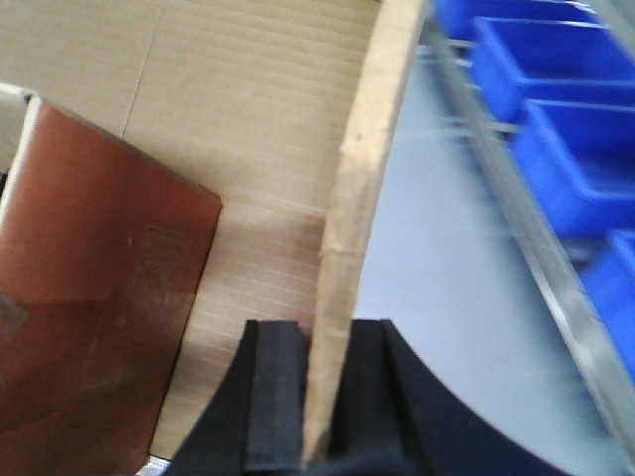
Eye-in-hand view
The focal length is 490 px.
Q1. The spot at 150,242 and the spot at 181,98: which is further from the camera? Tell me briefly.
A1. The spot at 181,98 is more distant.

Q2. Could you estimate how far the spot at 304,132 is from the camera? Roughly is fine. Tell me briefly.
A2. I'd estimate 272 millimeters.

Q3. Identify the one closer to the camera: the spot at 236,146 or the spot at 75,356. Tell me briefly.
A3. The spot at 75,356 is in front.

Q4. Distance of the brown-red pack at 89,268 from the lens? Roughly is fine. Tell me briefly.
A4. Around 153 millimeters.

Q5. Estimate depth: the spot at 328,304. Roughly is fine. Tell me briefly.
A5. Depth: 82 millimeters.

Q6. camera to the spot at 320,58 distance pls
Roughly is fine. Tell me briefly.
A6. Roughly 284 millimeters from the viewpoint.

